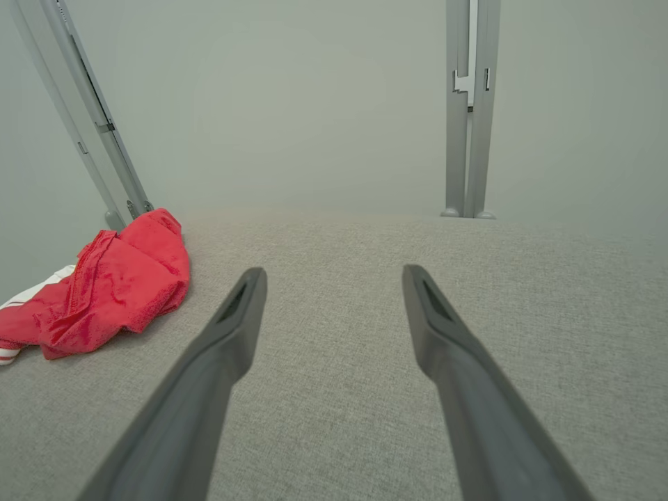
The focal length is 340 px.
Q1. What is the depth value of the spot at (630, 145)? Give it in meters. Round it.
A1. 0.54

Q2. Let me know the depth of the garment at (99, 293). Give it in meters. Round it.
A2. 0.33

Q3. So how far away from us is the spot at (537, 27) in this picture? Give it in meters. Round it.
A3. 0.52

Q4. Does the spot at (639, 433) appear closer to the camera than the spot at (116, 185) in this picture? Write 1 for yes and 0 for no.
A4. 1

